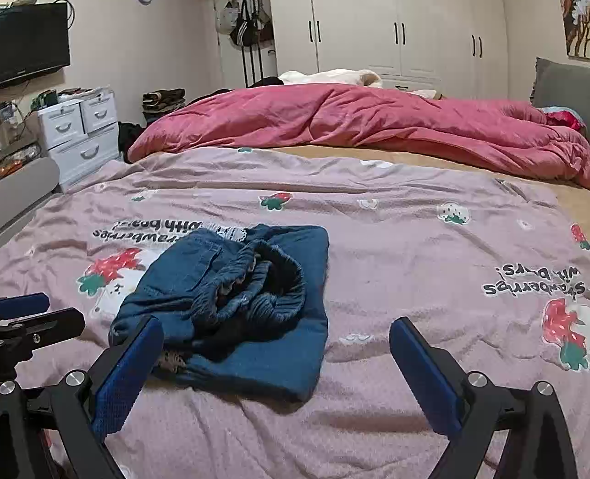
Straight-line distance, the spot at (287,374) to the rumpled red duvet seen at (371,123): 76.1 cm.
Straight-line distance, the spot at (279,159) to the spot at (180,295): 44.9 cm.
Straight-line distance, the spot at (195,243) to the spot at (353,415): 23.6 cm.
